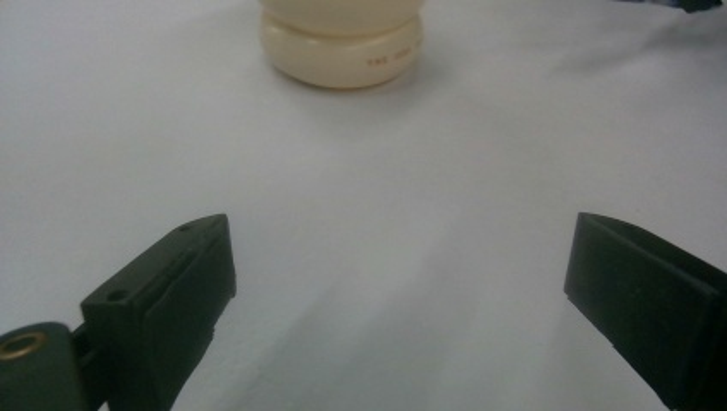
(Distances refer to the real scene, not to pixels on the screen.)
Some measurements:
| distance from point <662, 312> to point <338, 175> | 13.6 centimeters |
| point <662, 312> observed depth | 6.7 centimeters |
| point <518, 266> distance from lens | 15.2 centimeters |
